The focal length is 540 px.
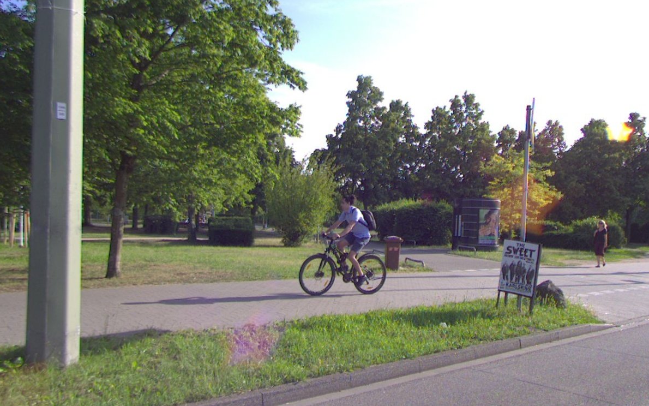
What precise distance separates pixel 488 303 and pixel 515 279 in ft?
2.73

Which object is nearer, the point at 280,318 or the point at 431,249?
the point at 280,318

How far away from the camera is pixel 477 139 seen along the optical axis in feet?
167

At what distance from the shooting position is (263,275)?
1226cm

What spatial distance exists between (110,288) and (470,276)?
8.68 metres

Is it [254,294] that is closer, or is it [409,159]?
[254,294]

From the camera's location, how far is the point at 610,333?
316 inches

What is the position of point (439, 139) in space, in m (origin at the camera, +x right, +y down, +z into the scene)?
(11.04, -5.76, 51.64)

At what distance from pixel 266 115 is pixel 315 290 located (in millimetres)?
4039

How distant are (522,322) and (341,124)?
136 feet

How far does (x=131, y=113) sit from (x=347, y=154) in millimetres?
36773

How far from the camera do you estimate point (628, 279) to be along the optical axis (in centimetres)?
1500

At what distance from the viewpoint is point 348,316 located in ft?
24.4

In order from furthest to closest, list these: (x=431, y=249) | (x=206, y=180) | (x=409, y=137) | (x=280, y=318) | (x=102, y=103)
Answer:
(x=409, y=137) → (x=431, y=249) → (x=206, y=180) → (x=102, y=103) → (x=280, y=318)

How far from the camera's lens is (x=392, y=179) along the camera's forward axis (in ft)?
162

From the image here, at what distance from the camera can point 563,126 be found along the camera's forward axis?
53.3 m

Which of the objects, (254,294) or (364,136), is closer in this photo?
(254,294)

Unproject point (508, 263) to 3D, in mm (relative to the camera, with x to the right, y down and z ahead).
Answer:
(3128, 994, 9041)

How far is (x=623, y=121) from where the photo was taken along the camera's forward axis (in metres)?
56.3

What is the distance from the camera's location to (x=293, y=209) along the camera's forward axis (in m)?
28.1

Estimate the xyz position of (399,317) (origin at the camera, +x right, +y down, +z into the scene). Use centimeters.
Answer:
(108, 159, 768)

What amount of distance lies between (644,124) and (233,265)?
53584 millimetres

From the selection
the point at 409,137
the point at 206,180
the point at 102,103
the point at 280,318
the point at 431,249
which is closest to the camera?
the point at 280,318
